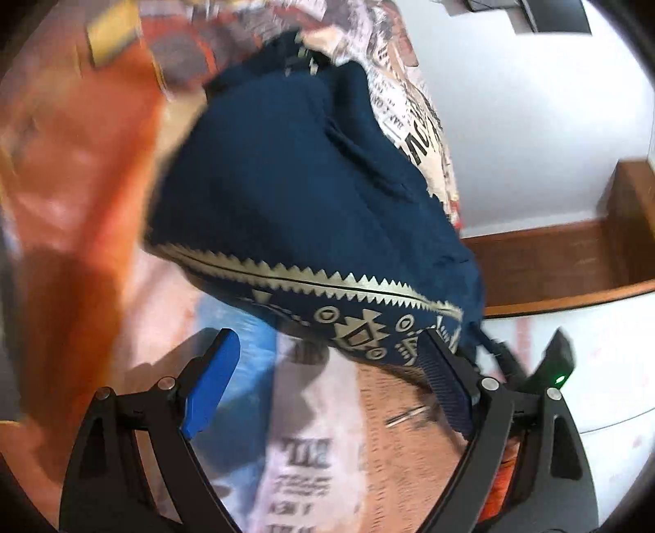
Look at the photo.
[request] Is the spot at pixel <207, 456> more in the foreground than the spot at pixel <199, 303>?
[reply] Yes
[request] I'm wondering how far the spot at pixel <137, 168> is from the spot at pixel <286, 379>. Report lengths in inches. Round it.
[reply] Best guess: 6 inches.
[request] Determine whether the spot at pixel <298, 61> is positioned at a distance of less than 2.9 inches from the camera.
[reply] No
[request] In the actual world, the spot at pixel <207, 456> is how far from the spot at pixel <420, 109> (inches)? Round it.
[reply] Around 19 inches.
